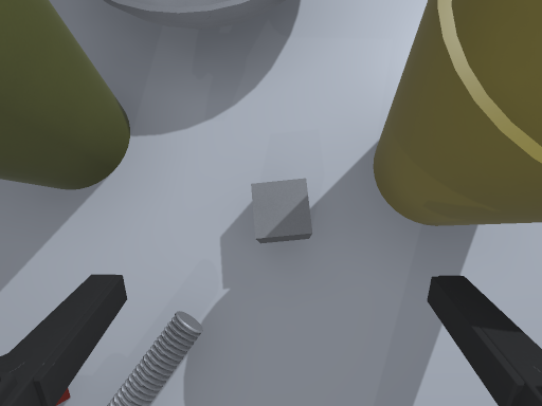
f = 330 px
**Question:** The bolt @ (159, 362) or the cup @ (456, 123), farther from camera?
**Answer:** The bolt

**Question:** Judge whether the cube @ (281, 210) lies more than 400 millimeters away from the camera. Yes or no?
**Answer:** No

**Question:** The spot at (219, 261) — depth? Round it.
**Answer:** 17 centimeters

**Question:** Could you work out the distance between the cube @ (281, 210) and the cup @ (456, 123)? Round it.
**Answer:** 9 centimeters

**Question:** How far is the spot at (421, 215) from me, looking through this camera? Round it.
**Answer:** 15 centimeters

